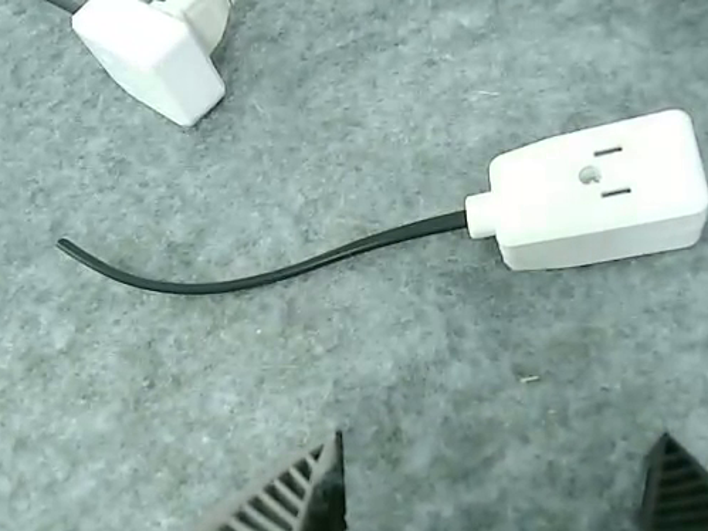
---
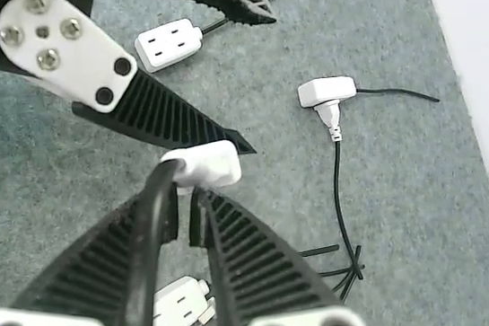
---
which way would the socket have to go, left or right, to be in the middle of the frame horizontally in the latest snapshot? Right
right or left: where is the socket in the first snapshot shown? Right
